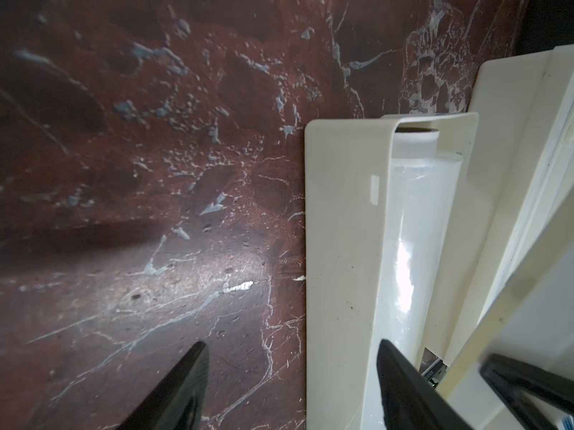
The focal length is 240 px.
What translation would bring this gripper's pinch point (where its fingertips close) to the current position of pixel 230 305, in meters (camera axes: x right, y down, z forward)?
(-0.038, 0.006, 0.063)

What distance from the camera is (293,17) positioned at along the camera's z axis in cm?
12.8

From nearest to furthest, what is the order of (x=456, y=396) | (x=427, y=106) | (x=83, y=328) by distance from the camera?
(x=83, y=328)
(x=456, y=396)
(x=427, y=106)

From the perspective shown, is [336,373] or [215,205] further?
[336,373]

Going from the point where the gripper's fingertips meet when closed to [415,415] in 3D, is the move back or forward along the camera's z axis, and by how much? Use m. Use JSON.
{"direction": "back", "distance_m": 0.028}

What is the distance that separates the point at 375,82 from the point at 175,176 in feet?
0.501

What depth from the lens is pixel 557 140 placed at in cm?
22.7

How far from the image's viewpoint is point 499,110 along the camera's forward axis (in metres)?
0.245

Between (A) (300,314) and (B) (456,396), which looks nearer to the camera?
(B) (456,396)

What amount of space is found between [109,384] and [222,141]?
0.134 m

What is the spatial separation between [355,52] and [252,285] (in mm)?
161

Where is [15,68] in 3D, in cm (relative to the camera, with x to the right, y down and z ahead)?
(-8.9, -4.5, 8.0)

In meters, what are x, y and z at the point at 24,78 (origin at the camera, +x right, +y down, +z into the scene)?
(-0.088, -0.043, 0.082)

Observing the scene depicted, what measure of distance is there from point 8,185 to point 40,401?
0.094 meters

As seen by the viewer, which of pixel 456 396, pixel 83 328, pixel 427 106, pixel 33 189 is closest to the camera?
pixel 33 189

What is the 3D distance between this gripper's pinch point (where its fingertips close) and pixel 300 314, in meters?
0.111

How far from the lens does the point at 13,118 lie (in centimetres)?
8.3

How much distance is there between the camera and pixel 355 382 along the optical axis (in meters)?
0.166

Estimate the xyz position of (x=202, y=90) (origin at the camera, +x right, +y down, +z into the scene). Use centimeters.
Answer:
(-4.0, -5.5, 11.4)

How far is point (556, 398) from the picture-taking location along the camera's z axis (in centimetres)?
9.8

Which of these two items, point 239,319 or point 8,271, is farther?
point 239,319

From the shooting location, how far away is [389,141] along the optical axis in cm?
10.3

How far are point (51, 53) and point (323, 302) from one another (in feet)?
0.595

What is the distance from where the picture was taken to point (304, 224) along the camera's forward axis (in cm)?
17.6

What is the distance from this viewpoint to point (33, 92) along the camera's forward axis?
8.4 centimetres

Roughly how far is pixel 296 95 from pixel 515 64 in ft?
0.819

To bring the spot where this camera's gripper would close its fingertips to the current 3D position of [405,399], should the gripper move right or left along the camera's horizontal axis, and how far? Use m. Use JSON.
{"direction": "right", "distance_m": 0.034}
